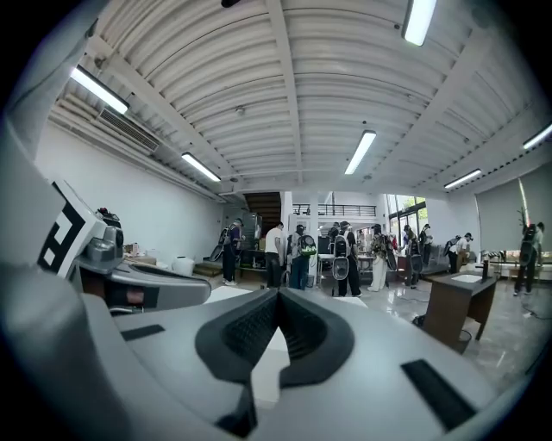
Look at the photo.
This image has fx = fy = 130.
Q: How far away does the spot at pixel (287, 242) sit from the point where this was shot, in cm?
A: 400.1
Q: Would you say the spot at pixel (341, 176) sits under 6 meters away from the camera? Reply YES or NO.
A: YES.
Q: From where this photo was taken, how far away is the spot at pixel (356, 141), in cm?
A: 191.6
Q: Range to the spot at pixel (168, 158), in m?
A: 2.267
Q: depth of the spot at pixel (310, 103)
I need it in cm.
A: 134.5
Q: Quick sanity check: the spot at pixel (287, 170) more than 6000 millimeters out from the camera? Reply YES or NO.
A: NO.
